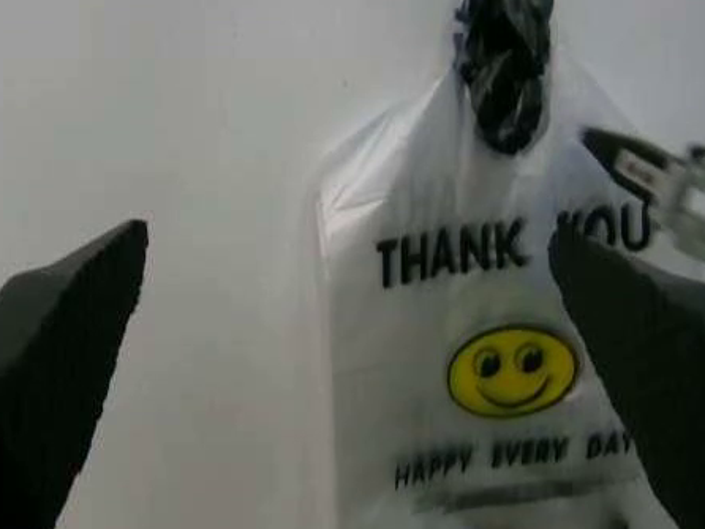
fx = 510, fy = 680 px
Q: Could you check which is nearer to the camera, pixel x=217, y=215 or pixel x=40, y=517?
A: pixel x=40, y=517
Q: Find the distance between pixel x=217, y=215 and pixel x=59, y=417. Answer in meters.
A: about 0.323 metres
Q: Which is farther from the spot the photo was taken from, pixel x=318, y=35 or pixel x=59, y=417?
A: pixel x=318, y=35
